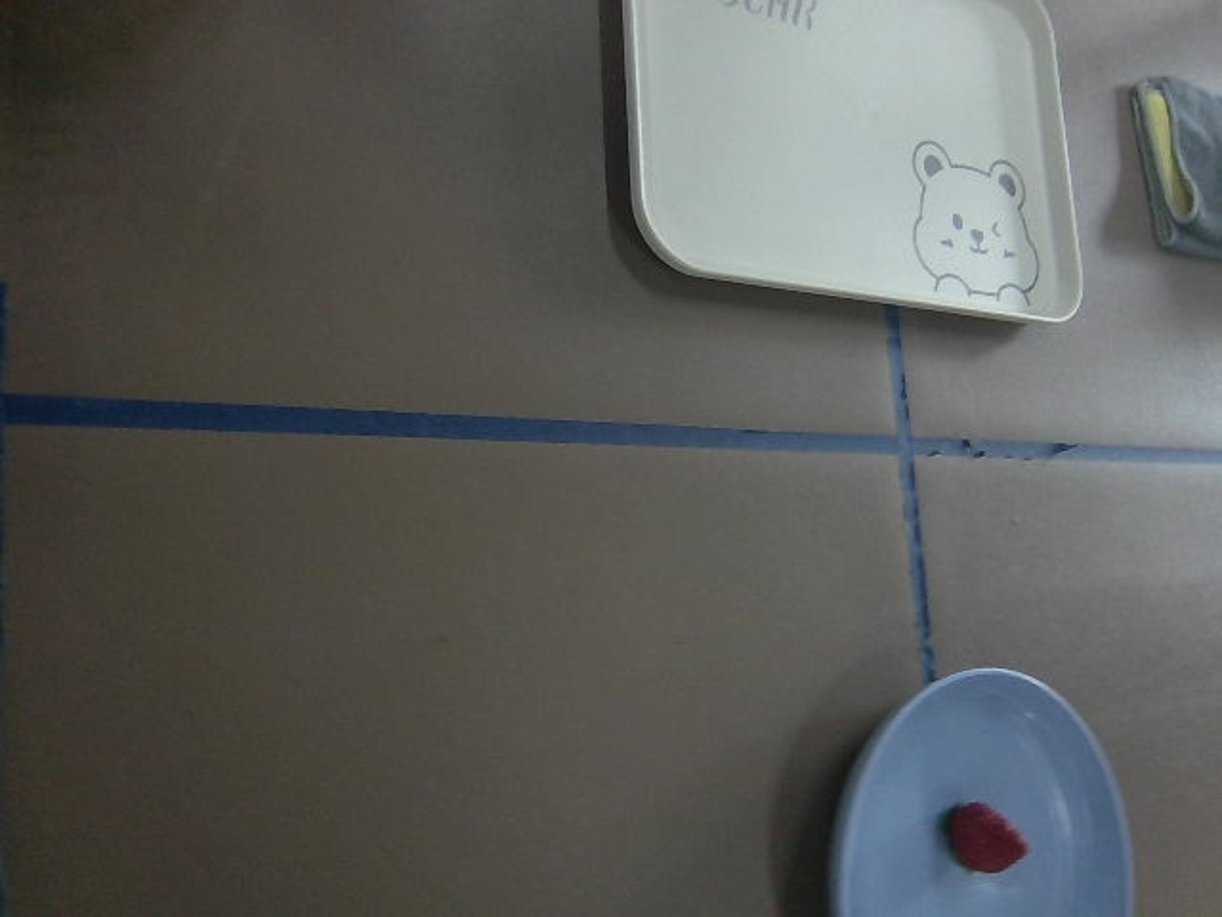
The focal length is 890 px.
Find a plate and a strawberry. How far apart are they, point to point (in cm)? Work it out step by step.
Plate: pixel (990, 736), depth ≈ 46.6 cm
Strawberry: pixel (986, 841), depth ≈ 43.0 cm
Gap in the image plane ≈ 4.4 cm
Depth gap = 46.6 − 43.0 = 3.6 cm
Straight-line distance = √(gap in the image plane² + depth gap²) = √(4.4² + 3.6²) = 5.7 cm
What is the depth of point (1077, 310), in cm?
55.7
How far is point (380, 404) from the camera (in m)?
0.343
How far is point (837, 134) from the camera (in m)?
0.474
